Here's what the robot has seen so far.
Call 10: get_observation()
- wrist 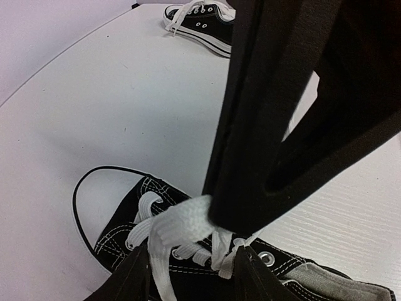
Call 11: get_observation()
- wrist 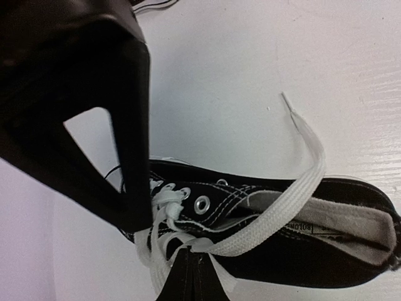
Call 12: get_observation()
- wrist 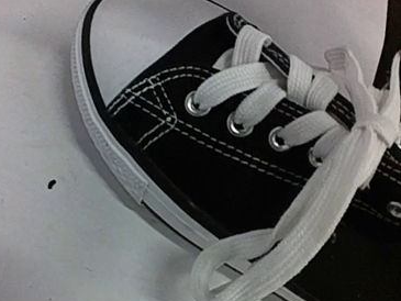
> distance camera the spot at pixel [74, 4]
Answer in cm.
I'd estimate 20.3 cm.
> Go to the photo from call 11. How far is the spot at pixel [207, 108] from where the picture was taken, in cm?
Around 19.5 cm.
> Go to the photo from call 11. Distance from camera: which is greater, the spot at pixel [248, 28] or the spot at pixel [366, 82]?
The spot at pixel [248, 28] is further.
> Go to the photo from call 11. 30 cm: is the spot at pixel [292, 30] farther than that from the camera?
No.
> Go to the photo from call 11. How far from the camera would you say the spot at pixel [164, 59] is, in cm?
It's about 25.8 cm away.
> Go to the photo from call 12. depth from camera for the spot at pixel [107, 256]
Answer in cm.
Around 14.4 cm.
